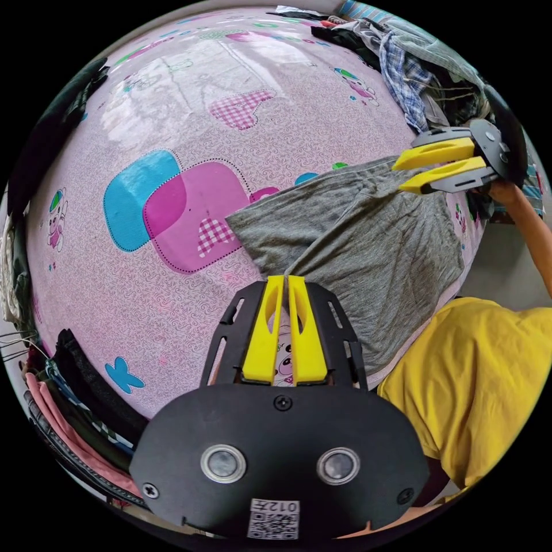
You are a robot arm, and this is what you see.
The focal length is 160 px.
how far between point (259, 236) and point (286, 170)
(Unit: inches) 4.9 inches
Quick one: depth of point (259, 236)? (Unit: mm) 227 millimeters
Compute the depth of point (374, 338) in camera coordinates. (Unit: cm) 30.1 centimeters
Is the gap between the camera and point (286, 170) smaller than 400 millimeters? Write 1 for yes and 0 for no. 1
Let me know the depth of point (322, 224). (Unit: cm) 25.4 centimeters
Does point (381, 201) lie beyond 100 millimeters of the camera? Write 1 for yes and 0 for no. 1
